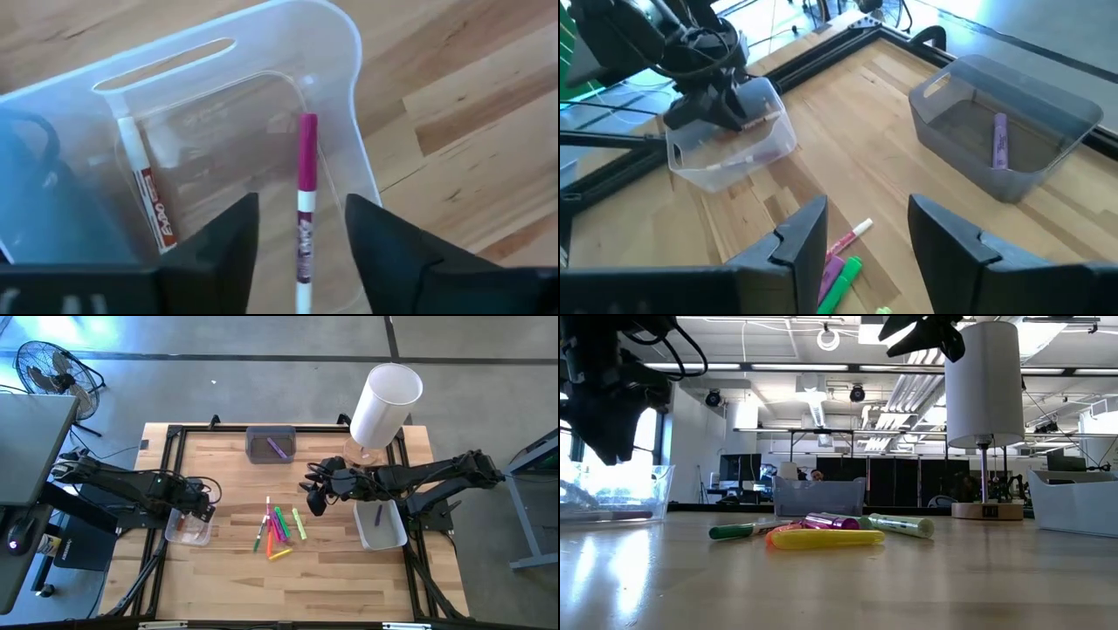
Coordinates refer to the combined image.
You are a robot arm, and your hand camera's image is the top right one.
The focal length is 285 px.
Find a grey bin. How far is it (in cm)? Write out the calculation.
Pixel: (1047, 104)
Opposite edges: (957, 170), (1028, 76)
Span in pixels = √((1028 - 957)² + (170 - 76)²) = 118 px
True span ≈ 16.0 cm
Depth = focal length · true span / span in pixels = 285 · 16.0 / 118 = 38.6 cm
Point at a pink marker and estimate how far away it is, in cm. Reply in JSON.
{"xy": [848, 240], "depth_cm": 37.0}
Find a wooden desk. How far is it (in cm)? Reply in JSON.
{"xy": [848, 157], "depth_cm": 46.0}
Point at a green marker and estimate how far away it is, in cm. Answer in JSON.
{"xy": [841, 278], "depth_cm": 33.2}
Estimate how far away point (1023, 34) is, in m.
1.978
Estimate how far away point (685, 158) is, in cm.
52.4
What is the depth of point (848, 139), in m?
0.484
